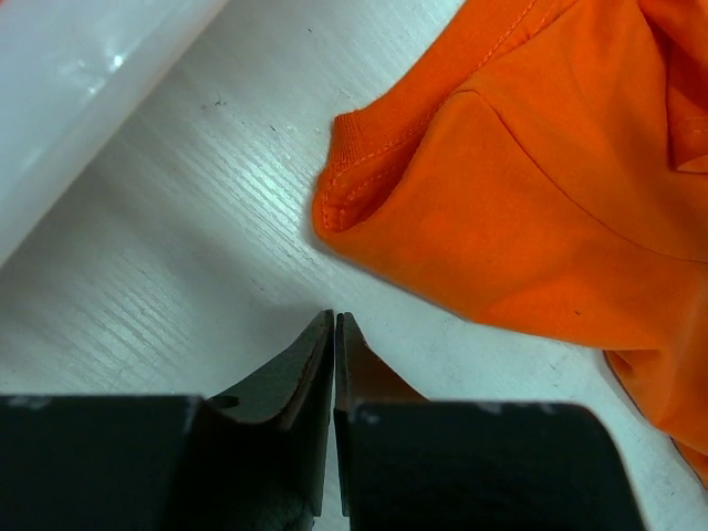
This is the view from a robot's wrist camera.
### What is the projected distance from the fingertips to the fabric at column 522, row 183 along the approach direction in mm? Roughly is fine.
47 millimetres

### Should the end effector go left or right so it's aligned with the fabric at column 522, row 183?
right

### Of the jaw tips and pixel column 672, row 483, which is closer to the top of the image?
the jaw tips

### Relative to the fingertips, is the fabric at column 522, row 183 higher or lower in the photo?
higher

